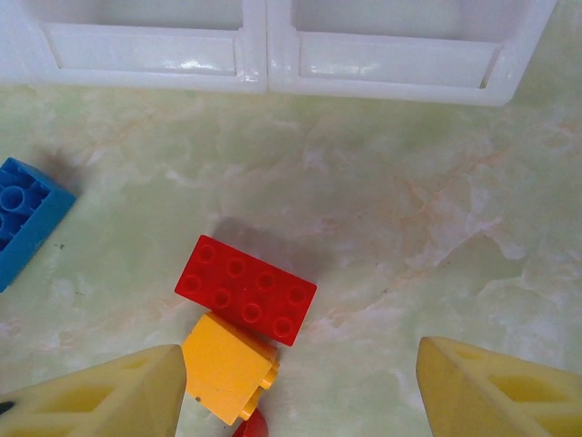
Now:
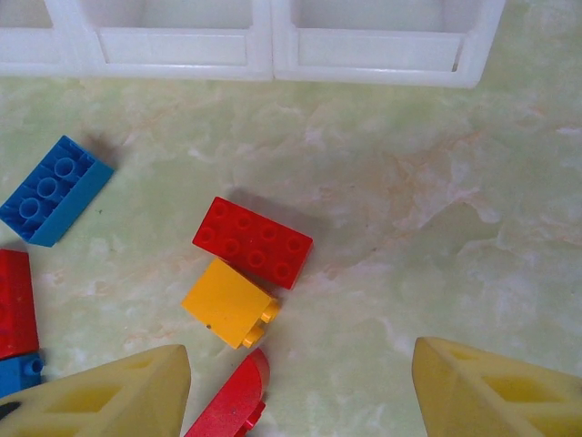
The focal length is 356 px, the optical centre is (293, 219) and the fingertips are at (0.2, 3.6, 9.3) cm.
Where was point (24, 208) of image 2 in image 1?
out of view
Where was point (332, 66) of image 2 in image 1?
[339, 78]
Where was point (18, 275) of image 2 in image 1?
out of view
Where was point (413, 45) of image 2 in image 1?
[436, 56]
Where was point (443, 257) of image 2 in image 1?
[461, 299]
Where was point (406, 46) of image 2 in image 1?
[428, 57]
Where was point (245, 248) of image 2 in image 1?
[238, 299]
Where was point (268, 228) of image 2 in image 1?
[265, 275]
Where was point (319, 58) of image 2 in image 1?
[324, 68]
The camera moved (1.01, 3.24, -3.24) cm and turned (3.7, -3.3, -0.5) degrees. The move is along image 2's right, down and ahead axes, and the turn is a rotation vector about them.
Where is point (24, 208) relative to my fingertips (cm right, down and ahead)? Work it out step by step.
Match in image 1: out of view, so can't triangulate
Depth by eye ≈ 21.7 cm
Right of the camera ≈ -16.7 cm
Down from the camera ≈ -0.7 cm
From the fingertips = (right, down, depth) - fingertips = (-16.7, -0.7, 21.7) - (0.2, 3.6, 9.3) = (-16.9, -4.3, 12.4) cm
Between the fingers? no
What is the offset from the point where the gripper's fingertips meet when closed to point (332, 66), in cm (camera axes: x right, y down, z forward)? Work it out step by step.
Match in image 1: (339, 78)
Lens distortion: small
Corrected for the turn = (339, 78) rotated by (-3.7, 3.3, 0.5) degrees = (360, 103)
Shift in y = 103 - 66 = 37 px
Pixels from centre = 103 - 219 = -116 px
Depth = (focal length * move down - pixels from centre * move ahead) / shift = (356 * 3.24 - (-116) * (-3.24)) / 37 = (1153.44 - 375.84) / 37 = 777.6 / 37 = 21.0 cm
Right of the camera = (x - centre x) * depth / focal length = (332 - 293) * 21.0 / 356 = 2.3 cm
Down from the camera = (y - centre y) * depth / focal length = (66 - 219) * 21.0 / 356 = -9.0 cm
From the fingertips = (right, down, depth) - fingertips = (2.3, -9.0, 21.0) - (0.2, 3.6, 9.3) = (2.1, -12.6, 11.7) cm
Between the fingers? no
